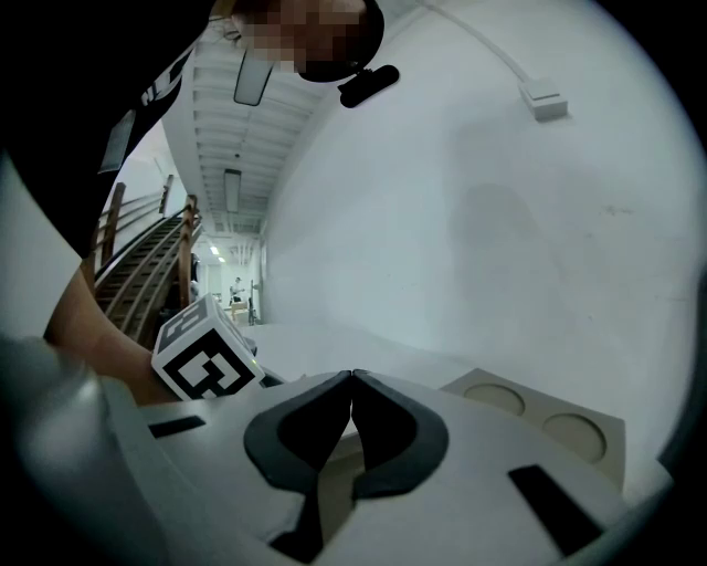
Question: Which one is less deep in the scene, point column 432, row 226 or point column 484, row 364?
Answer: point column 484, row 364

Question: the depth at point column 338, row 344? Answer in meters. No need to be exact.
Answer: about 0.52 m

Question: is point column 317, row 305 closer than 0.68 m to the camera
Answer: no

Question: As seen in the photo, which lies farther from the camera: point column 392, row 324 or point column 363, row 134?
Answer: point column 363, row 134

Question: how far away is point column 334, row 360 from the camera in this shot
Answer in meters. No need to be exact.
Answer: about 0.41 m

